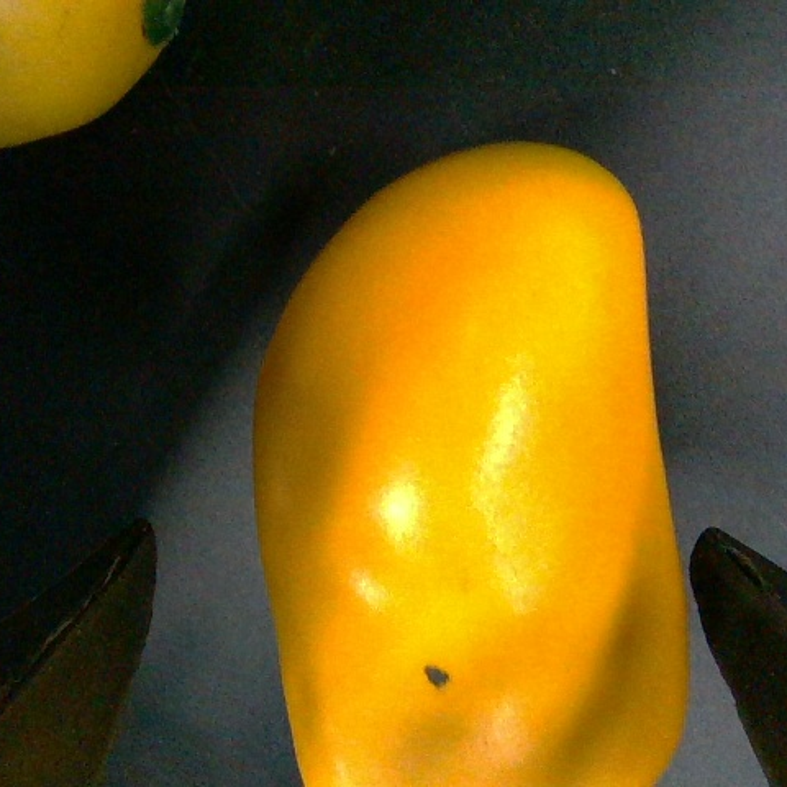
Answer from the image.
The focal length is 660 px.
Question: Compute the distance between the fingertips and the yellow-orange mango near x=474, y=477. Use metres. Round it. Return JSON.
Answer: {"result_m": 0.03}

